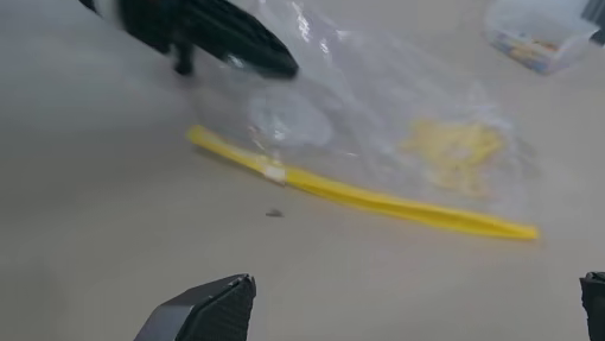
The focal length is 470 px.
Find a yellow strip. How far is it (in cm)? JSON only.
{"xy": [457, 220], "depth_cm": 30.0}
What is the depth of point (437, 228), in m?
0.291
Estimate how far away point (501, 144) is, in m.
0.380
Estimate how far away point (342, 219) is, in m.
0.276
